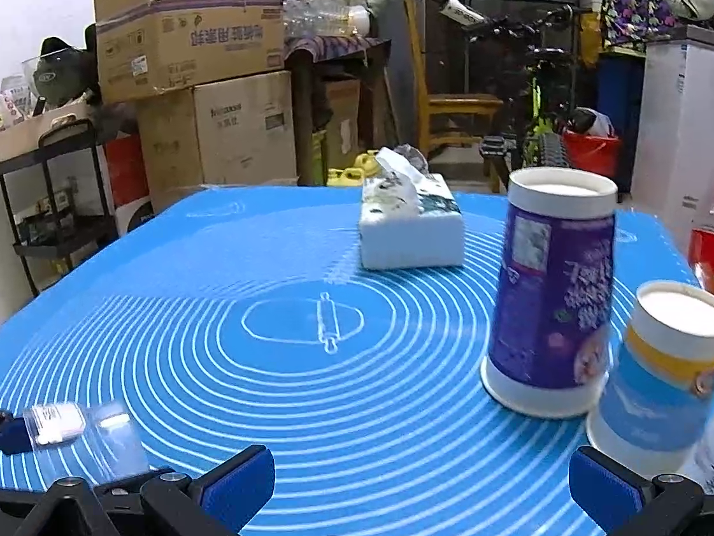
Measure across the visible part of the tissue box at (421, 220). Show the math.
Physical size: about 9.0 cm
Edges: (359, 224), (463, 219)
Size in the image = sqrt((463 - 359)^2 + (224 - 219)^2) = 104 px
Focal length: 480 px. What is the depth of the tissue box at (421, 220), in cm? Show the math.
Distance = focal length * physical size / size in the image = 480 * 9.0 / 104 = 41.5 cm
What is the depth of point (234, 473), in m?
0.107
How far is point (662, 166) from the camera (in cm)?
140.0
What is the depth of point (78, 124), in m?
0.852
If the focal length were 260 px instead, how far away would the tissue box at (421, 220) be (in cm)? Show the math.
Distance = focal length * physical size / size in the image = 260 * 9.0 / 104 = 22.5 cm
